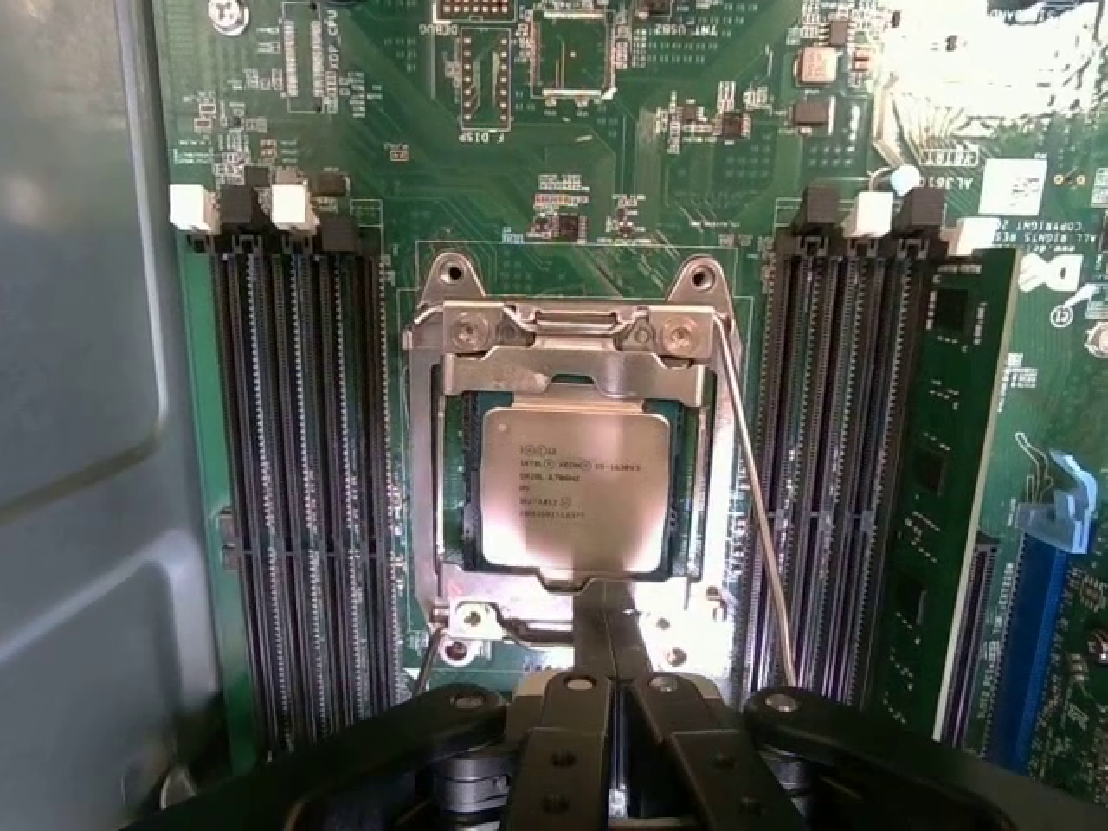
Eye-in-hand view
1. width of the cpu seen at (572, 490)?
4.4 centimeters
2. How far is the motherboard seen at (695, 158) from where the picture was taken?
14.7 centimeters
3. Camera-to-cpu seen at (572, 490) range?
15.8 centimeters
